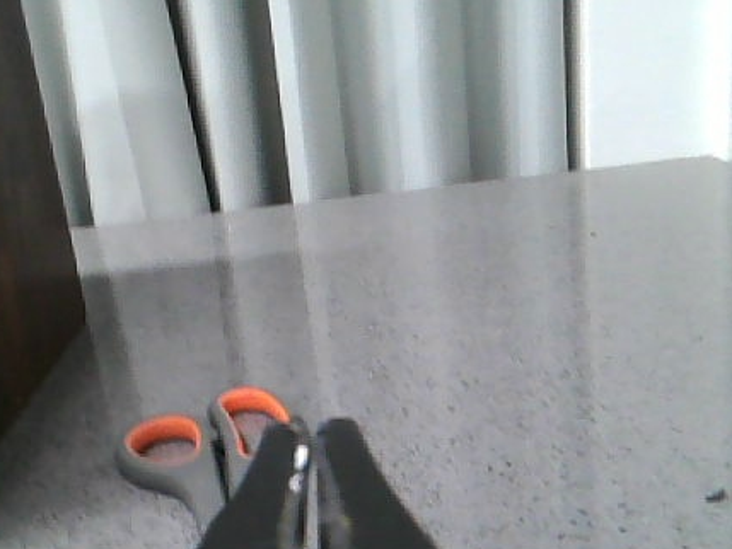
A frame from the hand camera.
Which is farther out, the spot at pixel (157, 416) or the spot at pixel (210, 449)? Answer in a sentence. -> Of the spot at pixel (157, 416) and the spot at pixel (210, 449), the one farther from the camera is the spot at pixel (157, 416).
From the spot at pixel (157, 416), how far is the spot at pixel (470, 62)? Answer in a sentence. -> The actual distance between the spot at pixel (157, 416) and the spot at pixel (470, 62) is close to 501 mm.
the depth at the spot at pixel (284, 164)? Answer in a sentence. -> The range from the camera to the spot at pixel (284, 164) is 779 mm.
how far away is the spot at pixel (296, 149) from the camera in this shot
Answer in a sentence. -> The scene depth at the spot at pixel (296, 149) is 757 mm.
